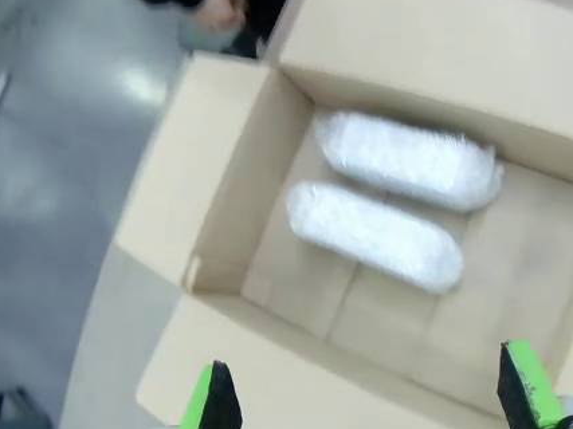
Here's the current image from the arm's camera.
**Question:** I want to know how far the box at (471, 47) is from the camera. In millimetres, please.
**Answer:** 404

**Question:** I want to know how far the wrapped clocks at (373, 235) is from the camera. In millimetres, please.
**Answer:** 439

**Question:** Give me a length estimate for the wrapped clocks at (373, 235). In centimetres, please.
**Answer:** 18.3

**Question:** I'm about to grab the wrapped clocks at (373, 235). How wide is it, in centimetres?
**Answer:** 5.9

